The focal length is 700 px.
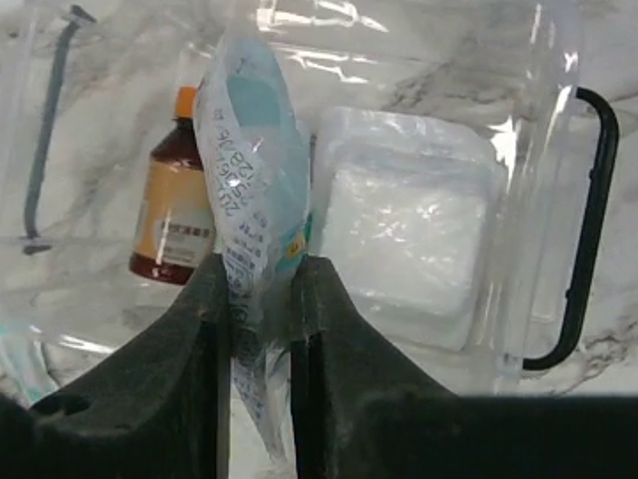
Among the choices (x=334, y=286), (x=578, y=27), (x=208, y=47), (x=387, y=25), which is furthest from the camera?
(x=208, y=47)

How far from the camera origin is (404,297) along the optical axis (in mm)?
360

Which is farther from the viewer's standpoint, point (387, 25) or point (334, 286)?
point (387, 25)

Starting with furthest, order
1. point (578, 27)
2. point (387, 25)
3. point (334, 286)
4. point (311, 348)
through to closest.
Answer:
point (387, 25) → point (578, 27) → point (334, 286) → point (311, 348)

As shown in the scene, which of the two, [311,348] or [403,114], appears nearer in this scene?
[311,348]

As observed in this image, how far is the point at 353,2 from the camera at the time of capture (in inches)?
14.34

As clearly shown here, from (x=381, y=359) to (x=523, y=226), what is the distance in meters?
0.272

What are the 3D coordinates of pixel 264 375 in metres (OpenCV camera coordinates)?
(-0.011, 0.027, 0.144)

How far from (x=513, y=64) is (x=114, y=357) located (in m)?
0.301

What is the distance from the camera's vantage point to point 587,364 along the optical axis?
34.2 centimetres

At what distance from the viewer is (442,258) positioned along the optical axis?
1.165 feet

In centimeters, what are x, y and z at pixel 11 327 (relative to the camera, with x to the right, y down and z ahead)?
(-18.3, 5.2, 41.4)

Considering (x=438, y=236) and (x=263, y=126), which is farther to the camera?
(x=438, y=236)

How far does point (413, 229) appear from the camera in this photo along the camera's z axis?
0.358 meters

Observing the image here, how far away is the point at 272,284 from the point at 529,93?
24.9 centimetres

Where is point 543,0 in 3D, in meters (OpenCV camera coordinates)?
(0.112, -0.119, 0.341)

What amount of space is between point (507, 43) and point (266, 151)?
0.247 meters

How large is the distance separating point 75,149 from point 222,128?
295mm

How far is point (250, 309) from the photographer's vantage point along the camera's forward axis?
5.44 inches

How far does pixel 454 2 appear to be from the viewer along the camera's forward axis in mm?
351

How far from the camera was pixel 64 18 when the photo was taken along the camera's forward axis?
31.0 centimetres

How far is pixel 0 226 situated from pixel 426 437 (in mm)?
288

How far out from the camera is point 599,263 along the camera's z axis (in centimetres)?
33.9
